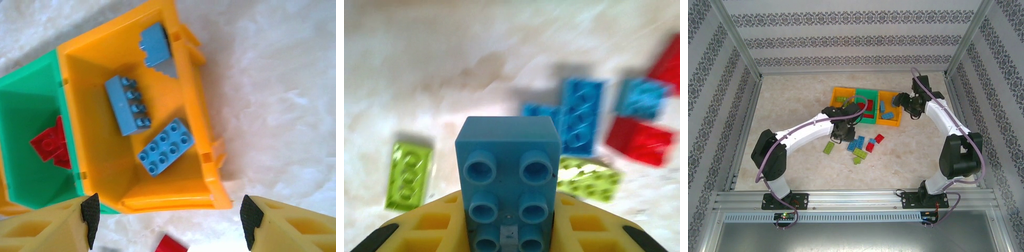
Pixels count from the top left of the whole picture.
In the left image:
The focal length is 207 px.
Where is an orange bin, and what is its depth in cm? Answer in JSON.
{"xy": [173, 199], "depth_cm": 19.4}
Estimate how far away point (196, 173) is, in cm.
22.3
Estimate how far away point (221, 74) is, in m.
0.21
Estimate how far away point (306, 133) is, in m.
0.18
